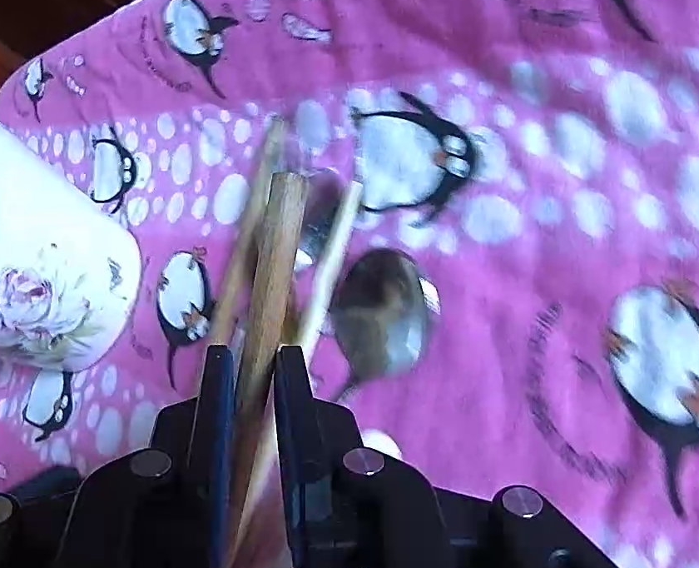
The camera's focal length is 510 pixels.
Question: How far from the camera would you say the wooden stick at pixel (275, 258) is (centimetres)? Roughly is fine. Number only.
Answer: 13

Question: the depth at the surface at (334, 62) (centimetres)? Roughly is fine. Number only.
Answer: 20

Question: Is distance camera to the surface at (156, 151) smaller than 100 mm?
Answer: no

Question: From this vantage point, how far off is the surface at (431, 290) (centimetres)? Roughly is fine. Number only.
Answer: 17

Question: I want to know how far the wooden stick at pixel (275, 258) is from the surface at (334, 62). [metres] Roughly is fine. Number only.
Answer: 0.11

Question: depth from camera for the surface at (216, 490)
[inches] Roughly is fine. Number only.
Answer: 3

